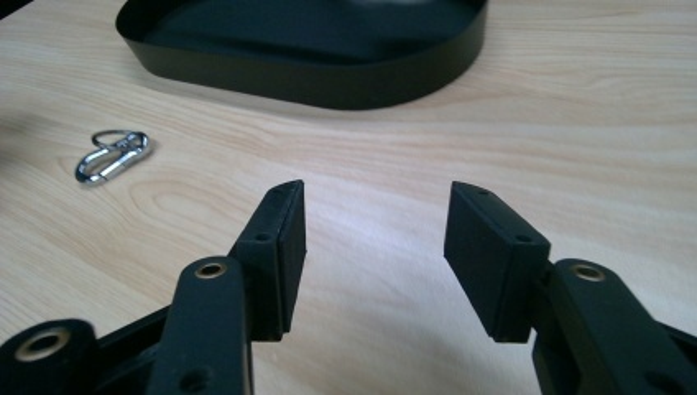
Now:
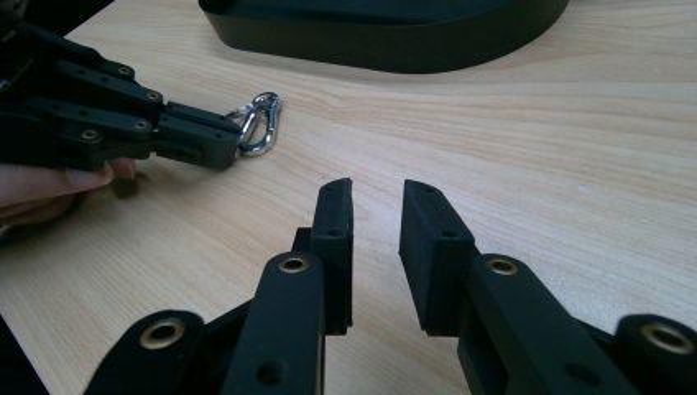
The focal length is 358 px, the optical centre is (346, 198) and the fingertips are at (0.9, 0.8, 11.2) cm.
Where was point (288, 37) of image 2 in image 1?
[218, 69]
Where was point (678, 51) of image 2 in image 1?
[572, 97]
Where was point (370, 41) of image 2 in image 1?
[303, 79]
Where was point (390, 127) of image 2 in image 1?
[326, 166]
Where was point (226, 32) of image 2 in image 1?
[148, 59]
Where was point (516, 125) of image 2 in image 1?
[444, 165]
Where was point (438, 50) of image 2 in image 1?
[369, 89]
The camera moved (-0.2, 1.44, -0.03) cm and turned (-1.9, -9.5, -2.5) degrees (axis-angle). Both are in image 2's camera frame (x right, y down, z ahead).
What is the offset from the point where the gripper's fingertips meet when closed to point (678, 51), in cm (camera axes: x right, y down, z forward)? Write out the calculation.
Same point in image 1: (572, 97)
Lens distortion: small
Corrected for the turn = (572, 97) rotated by (1.9, 9.5, 2.5) degrees = (674, 82)
Disparity in y = 82 − 51 = 31 px
Pixels from centre = 82 − 198 = -116 px
Depth = (focal length × move down − pixels from centre × move ahead) ÷ disparity = (358 × 1.44 − (-116) × (-0.03)) ÷ 31 = (515.52 − 3.48) ÷ 31 = 512.04 ÷ 31 = 16.5 cm
Right of the camera = (x − centre x) × depth ÷ focal length = (678 − 346) × 16.5 ÷ 358 = 15.3 cm
Down from the camera = (y − centre y) × depth ÷ focal length = (51 − 198) × 16.5 ÷ 358 = -6.8 cm
From the fingertips = (right, down, depth) − fingertips = (15.3, -6.8, 16.5) − (0.9, 0.8, 11.2) = (14.4, -7.6, 5.3) cm
Between the fingers? no
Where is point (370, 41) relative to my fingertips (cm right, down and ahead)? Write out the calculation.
Same point in image 1: (303, 79)
Lens distortion: small
Corrected for the turn = (303, 79) rotated by (1.9, 9.5, 2.5) degrees = (368, 66)
Disparity in y = 66 − 41 = 25 px
Pixels from centre = 66 − 198 = -132 px
Depth = (focal length × move down − pixels from centre × move ahead) ÷ disparity = (358 × 1.44 − (-132) × (-0.03)) ÷ 25 = (515.52 − 3.96) ÷ 25 = 511.56 ÷ 25 = 20.5 cm
Right of the camera = (x − centre x) × depth ÷ focal length = (370 − 346) × 20.5 ÷ 358 = 1.4 cm
Down from the camera = (y − centre y) × depth ÷ focal length = (41 − 198) × 20.5 ÷ 358 = -9.0 cm
From the fingertips = (right, down, depth) − fingertips = (1.4, -9.0, 20.5) − (0.9, 0.8, 11.2) = (0.5, -9.8, 9.3) cm
Between the fingers? no
